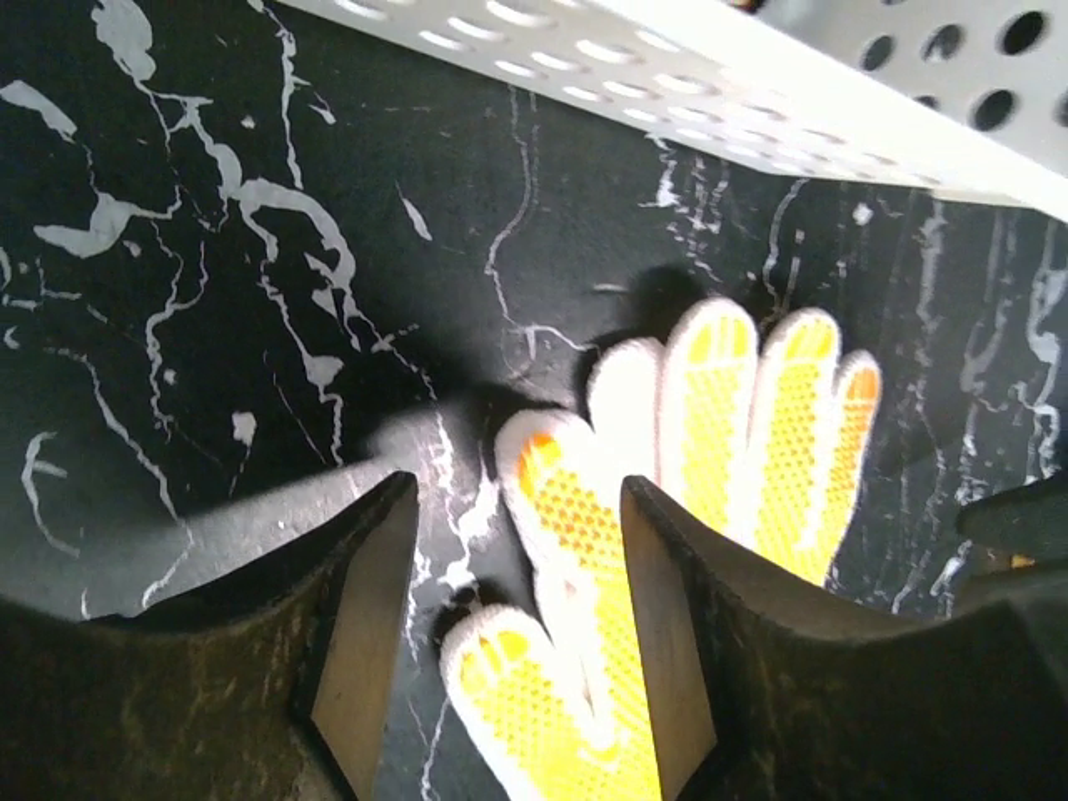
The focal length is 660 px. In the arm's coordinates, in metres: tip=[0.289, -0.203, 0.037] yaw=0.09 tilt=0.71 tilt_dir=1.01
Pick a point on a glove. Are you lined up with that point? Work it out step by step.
Glove: pixel (758, 443)
Spot straight below the gripper: (474, 451)
Gap right in the image ≈ 0.085 m
Gap up in the image ≈ -0.007 m
Image right, in the arm's axes = (cos(yaw), sin(yaw)) = (cos(0.09), sin(0.09)) = (0.996, 0.090)
Image up, in the arm's axes = (-sin(yaw), cos(yaw)) = (-0.090, 0.996)
Move = gap right × image right + gap up × image up = 0.085 × (0.996, 0.090) + (-0.007) × (-0.090, 0.996) = (0.085, 0.001) m
Target = tip + move = (0.289, -0.203) + (0.085, 0.001) = (0.374, -0.202) m
Length of the move = √(0.085² + 0.001²) = 0.085 m
Lined up (within 0.02 m)? 0.085 ≥ 0.02, so no
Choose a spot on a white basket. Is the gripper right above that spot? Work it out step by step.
White basket: pixel (695, 74)
Spot straight below the gripper: (474, 451)
Gap right in the image ≈ 0.009 m
Gap up in the image ≈ 0.080 m
Image right, in the arm's axes = (cos(yaw), sin(yaw)) = (cos(0.09), sin(0.09)) = (0.996, 0.090)
Image up, in the arm's axes = (-sin(yaw), cos(yaw)) = (-0.090, 0.996)
Move = gap right × image right + gap up × image up = 0.009 × (0.996, 0.090) + 0.080 × (-0.090, 0.996) = (0.002, 0.080) m
Target = tip + move = (0.289, -0.203) + (0.002, 0.080) = (0.291, -0.123) m
Length of the move = √(0.002² + 0.080²) = 0.080 m
Lined up (within 0.02 m)? 0.080 ≥ 0.02, so no
